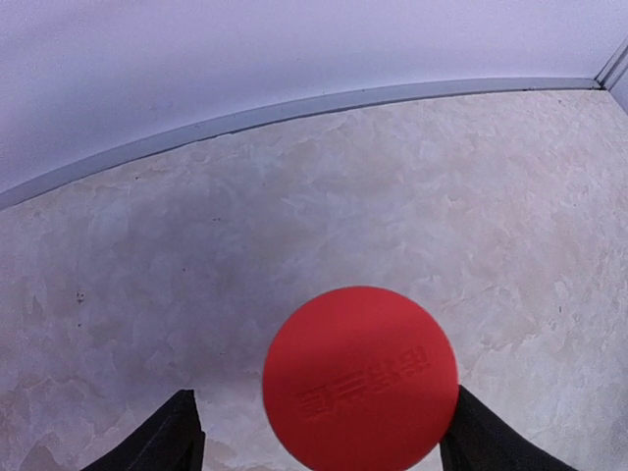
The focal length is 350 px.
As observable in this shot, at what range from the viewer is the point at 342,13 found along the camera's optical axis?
22.7 cm

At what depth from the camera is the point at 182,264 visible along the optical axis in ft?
0.648

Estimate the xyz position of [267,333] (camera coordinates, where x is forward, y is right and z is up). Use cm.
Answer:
(18.6, -2.7, -5.4)

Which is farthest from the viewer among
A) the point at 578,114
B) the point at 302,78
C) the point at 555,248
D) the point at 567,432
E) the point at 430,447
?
the point at 578,114

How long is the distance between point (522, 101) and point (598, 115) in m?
0.160

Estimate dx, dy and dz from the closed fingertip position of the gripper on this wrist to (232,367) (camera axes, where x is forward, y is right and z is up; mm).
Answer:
(81, -46, -20)

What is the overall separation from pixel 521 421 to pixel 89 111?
0.372m

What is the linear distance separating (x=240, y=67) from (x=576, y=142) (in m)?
0.357

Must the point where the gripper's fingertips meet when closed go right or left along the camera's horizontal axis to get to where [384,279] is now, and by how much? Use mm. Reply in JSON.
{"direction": "right", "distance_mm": 41}

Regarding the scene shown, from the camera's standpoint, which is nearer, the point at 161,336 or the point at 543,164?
the point at 161,336

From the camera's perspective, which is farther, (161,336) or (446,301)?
(446,301)

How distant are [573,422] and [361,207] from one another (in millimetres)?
221

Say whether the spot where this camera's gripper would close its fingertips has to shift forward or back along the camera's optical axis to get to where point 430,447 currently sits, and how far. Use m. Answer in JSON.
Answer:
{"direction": "back", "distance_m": 0.022}

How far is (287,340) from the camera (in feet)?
0.275

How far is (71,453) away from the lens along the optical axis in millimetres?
137

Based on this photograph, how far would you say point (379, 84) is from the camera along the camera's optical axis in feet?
1.023

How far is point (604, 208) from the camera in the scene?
0.867 ft

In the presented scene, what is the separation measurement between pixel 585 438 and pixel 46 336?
372 millimetres

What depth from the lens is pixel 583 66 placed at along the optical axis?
1.265 feet

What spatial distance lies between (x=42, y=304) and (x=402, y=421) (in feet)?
0.724

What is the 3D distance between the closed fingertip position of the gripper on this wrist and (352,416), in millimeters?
23

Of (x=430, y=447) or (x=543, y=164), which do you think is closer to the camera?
(x=430, y=447)

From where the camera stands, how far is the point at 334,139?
0.253m

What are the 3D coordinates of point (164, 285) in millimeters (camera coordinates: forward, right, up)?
(191, -89, -29)

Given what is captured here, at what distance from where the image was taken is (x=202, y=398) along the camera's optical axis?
0.165 meters

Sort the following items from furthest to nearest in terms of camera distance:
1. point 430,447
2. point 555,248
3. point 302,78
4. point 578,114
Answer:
point 578,114 > point 302,78 > point 555,248 > point 430,447

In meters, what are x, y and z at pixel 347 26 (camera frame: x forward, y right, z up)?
(0.239, 0.026, 0.166)
